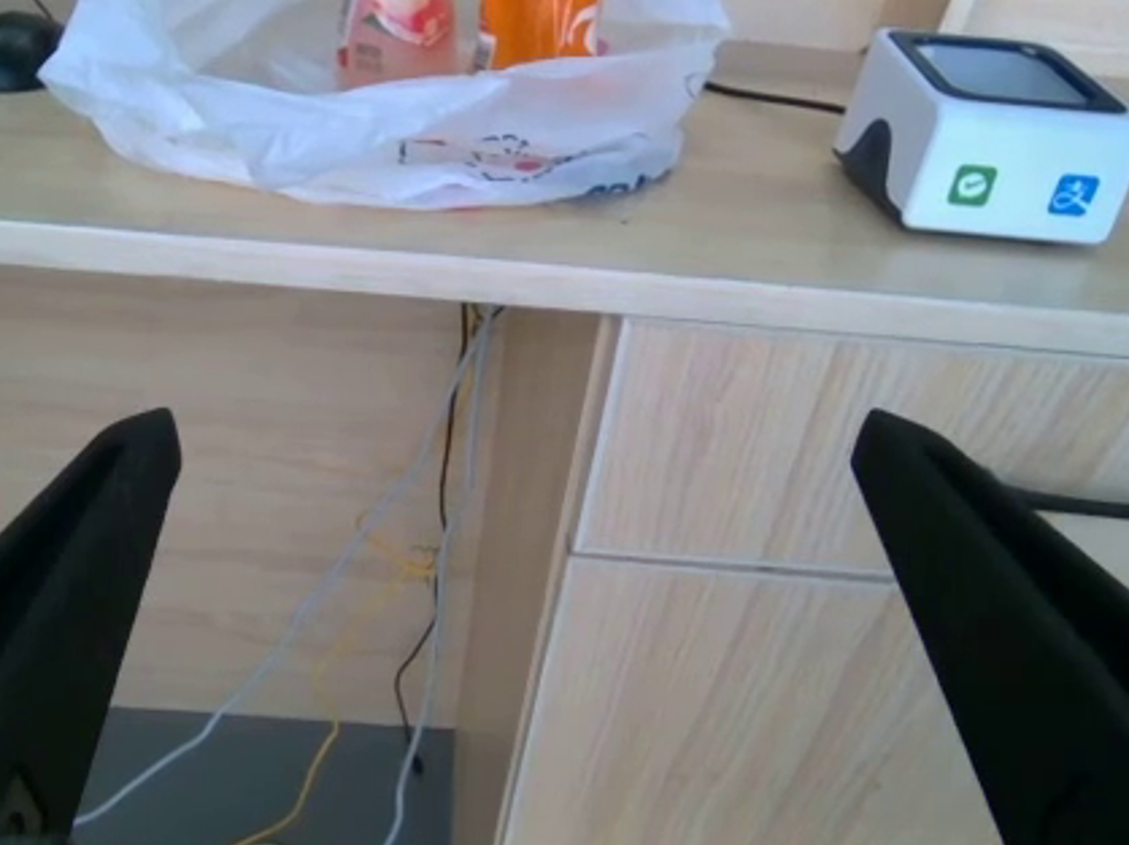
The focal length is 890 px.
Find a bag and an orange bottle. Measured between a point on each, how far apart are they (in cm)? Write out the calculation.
Bag: pixel (528, 149), depth ≈ 38.6 cm
Orange bottle: pixel (533, 25), depth ≈ 42.0 cm
Offset across the image ≈ 7.2 cm
Depth offset = 42.0 - 38.6 = 3.4 cm
Straight-line distance = sqrt(offset across the image^2 + depth offset^2) = sqrt(7.2^2 + 3.4^2) = 8.0 cm
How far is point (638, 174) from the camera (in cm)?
43.1
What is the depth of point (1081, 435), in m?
0.408
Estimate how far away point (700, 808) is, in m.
0.591
